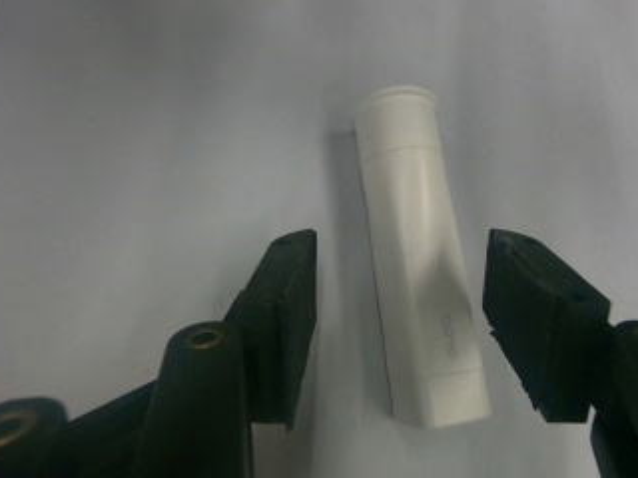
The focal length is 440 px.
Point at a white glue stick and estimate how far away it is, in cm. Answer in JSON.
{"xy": [435, 365], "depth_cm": 10.6}
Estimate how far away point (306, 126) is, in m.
0.140
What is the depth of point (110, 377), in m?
0.101
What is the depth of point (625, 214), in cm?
17.2
